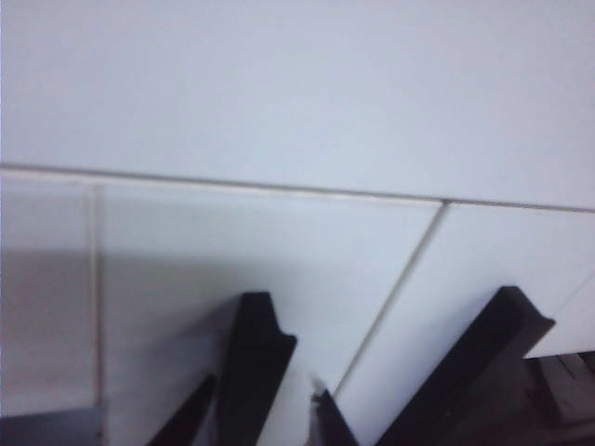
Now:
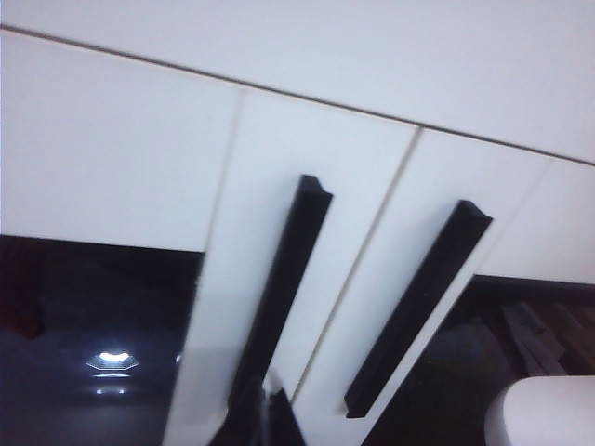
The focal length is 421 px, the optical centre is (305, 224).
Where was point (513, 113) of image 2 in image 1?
out of view
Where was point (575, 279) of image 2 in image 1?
out of view
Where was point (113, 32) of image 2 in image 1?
out of view
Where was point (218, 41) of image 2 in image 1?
out of view
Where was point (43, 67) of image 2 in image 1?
out of view
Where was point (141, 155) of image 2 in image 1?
out of view
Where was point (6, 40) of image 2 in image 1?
out of view
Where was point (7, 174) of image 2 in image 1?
out of view
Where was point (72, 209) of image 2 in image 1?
out of view
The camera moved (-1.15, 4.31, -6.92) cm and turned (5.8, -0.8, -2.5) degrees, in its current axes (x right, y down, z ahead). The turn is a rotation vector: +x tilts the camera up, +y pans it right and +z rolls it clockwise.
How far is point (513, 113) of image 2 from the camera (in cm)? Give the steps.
Match in image 1: out of view, so can't triangulate
Estimated depth ≈ 16.8 cm
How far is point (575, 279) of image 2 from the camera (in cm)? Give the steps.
Match in image 1: out of view, so can't triangulate
Estimated depth ≈ 24.4 cm
